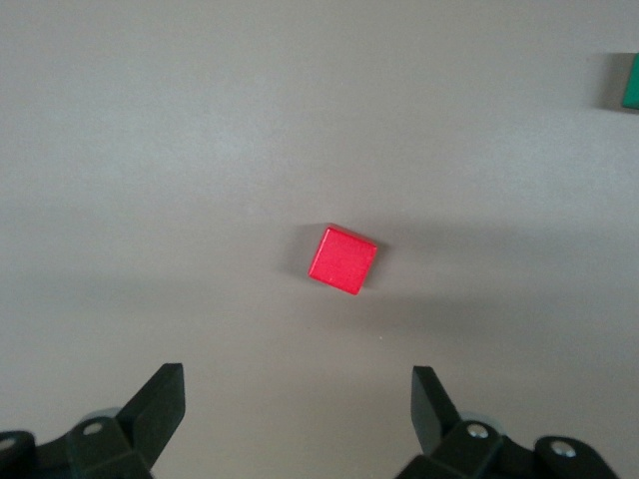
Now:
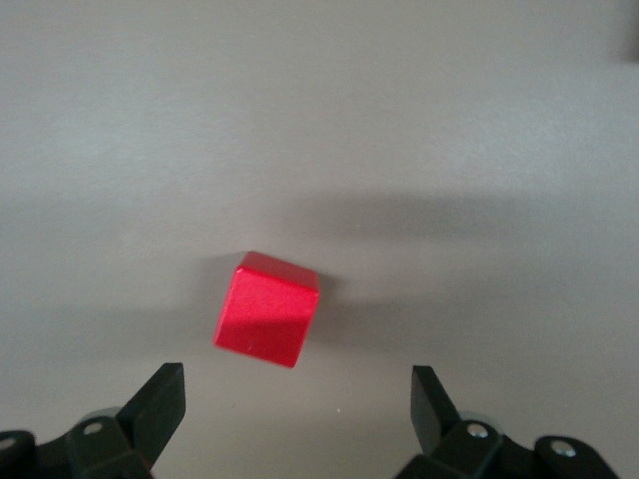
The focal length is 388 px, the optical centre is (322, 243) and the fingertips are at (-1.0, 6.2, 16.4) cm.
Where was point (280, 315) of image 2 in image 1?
[351, 260]
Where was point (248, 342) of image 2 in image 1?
[330, 276]
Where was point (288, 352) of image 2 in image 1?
[354, 284]
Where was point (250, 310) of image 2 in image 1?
[333, 255]
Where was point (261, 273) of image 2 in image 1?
[341, 232]
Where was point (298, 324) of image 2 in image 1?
[362, 266]
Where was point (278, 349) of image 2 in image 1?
[348, 281]
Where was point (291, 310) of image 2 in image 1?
[358, 257]
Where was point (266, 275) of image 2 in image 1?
[344, 234]
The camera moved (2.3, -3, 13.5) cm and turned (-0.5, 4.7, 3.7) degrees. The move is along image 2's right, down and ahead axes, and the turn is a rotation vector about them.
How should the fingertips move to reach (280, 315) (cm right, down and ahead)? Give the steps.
In image 1: (351, 260)
Lens distortion: small
Without the rotation = (351, 260) rotated by (0.5, -4.7, -3.7) degrees = (320, 256)
Shift in y = 256 - 315 = -59 px
Pixels from centre = 256 - 243 = 13 px
Depth = (focal length * move down - pixels from centre * move ahead) / shift = (388 * (-3) - 13 * 13.5) / (-59) = (-1164 - 175.5) / (-59) = -1339.5 / (-59) = 22.7 cm
Right of the camera = (x - centre x) * depth / focal length = (280 - 322) * 22.7 / 388 = -2.5 cm
Down from the camera = (y - centre y) * depth / focal length = (315 - 243) * 22.7 / 388 = 4.2 cm
From the fingertips = (right, down, depth) - fingertips = (-2.5, 4.2, 22.7) - (-1.0, 6.2, 16.4) = (-1.5, -2.0, 6.3) cm
Between the fingers? no
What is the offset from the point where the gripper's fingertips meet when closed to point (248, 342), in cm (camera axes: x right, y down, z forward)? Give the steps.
In image 1: (330, 276)
Lens distortion: small
Without the rotation = (330, 276) rotated by (0.5, -4.7, -3.7) degrees = (300, 273)
Shift in y = 273 - 342 = -69 px
Pixels from centre = 273 - 243 = 30 px
Depth = (focal length * move down - pixels from centre * move ahead) / shift = (388 * (-3) - 30 * 13.5) / (-69) = (-1164 - 405) / (-69) = -1569 / (-69) = 22.7 cm
Right of the camera = (x - centre x) * depth / focal length = (248 - 322) * 22.7 / 388 = -4.3 cm
Down from the camera = (y - centre y) * depth / focal length = (342 - 243) * 22.7 / 388 = 5.8 cm
From the fingertips = (right, down, depth) - fingertips = (-4.3, 5.8, 22.7) - (-1.0, 6.2, 16.4) = (-3.3, -0.4, 6.3) cm
Between the fingers? no
